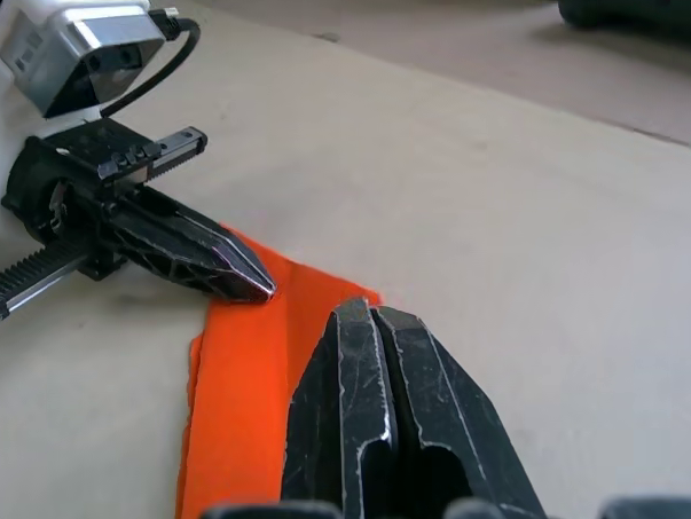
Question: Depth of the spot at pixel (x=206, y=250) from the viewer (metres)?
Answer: roughly 0.183 metres

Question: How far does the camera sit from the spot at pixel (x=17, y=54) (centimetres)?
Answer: roughly 15.0 centimetres

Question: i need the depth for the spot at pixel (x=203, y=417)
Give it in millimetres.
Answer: roughly 152 millimetres

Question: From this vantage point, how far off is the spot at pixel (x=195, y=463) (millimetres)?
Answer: roughly 141 millimetres

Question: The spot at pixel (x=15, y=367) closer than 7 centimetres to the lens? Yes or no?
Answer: no

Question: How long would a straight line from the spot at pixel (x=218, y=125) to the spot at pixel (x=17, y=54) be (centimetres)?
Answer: roughly 15.5 centimetres

